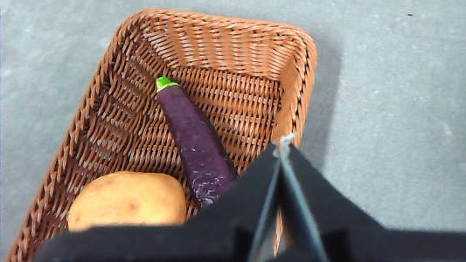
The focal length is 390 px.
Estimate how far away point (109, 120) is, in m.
0.355
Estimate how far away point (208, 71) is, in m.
0.407
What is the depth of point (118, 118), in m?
0.363
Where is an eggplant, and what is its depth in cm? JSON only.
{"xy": [196, 141], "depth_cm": 33.1}
